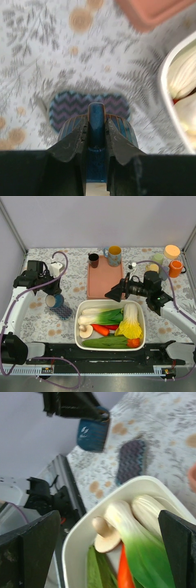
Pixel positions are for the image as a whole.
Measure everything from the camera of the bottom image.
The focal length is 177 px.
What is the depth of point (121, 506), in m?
0.363
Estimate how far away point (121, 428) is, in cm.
58.8
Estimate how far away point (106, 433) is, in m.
0.354
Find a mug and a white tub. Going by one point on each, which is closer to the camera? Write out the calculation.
Mug: at (93, 434), depth ≈ 34.6 cm
White tub: at (76, 535), depth ≈ 41.4 cm
Compare the depths: 34.6 < 41.4
Closer to the camera: mug
